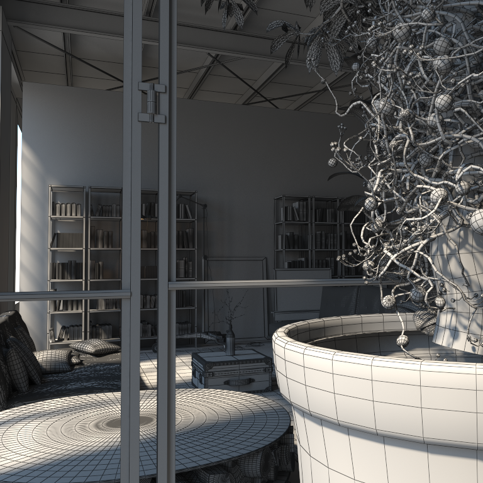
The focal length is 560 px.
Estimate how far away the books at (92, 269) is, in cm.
763.2
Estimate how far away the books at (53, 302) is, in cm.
752.0
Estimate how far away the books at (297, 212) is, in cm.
887.8
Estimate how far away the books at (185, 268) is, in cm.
821.1
